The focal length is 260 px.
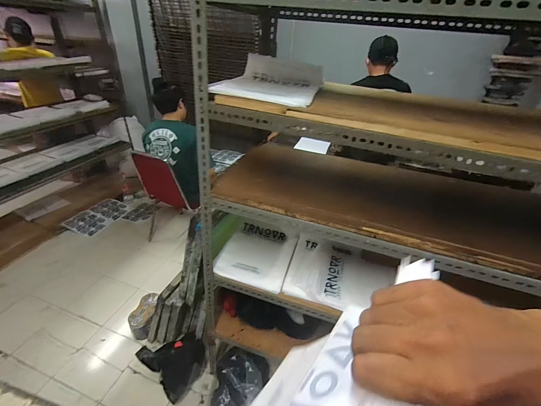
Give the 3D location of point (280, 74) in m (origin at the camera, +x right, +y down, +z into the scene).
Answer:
(0.033, -0.417, 0.859)

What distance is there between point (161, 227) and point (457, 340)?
2.42 m

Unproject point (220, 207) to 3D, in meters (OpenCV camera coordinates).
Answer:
(-0.147, 0.013, 0.780)

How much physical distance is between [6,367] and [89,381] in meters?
0.37

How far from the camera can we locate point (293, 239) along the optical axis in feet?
3.69

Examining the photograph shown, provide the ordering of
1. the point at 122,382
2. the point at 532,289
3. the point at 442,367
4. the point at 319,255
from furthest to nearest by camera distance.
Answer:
1. the point at 122,382
2. the point at 319,255
3. the point at 532,289
4. the point at 442,367

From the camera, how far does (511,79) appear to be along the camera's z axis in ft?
5.59

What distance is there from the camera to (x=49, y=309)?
1632 millimetres

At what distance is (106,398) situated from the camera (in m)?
1.26

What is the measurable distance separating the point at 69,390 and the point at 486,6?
1894 millimetres

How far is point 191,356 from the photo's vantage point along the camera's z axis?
1280mm

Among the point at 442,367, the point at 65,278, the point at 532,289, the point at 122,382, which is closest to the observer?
the point at 442,367

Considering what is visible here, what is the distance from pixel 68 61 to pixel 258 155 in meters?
2.05

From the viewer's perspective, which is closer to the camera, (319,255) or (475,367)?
(475,367)

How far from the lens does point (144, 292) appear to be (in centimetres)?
174.9

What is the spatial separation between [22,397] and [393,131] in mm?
996

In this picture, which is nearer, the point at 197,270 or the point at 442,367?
the point at 442,367

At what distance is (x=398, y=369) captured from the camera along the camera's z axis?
6.06 inches

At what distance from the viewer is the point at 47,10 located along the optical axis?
1.99 meters

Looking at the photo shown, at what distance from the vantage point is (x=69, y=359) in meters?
1.40

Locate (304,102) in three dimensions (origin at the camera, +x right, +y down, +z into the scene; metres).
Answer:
(0.080, -0.233, 0.617)

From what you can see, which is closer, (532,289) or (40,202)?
(532,289)

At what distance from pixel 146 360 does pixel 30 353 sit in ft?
2.57
